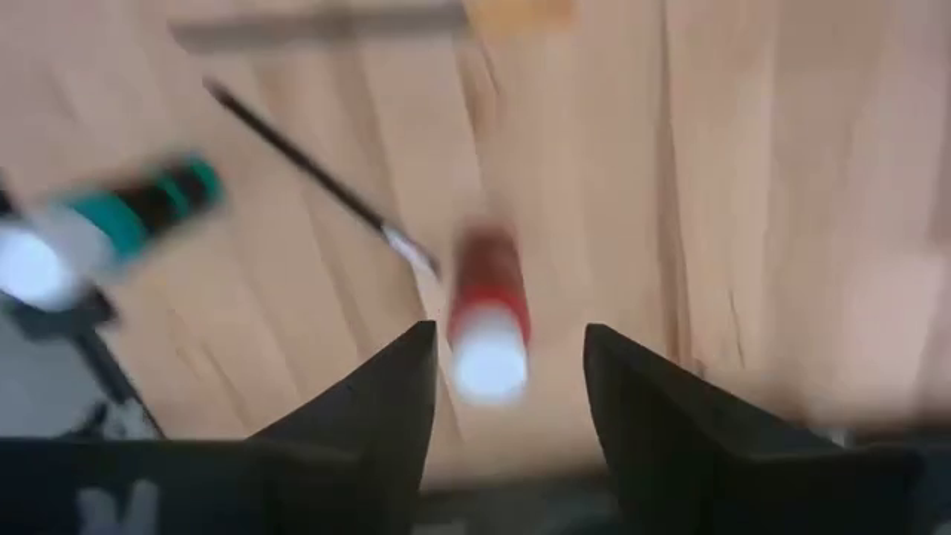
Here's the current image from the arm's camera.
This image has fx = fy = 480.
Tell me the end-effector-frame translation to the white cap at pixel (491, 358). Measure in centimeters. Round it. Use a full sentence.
In gripper coordinates, the offset from the fingertips to the white cap at pixel (491, 358) is 0 cm to the left, 3 cm down and 5 cm forward.
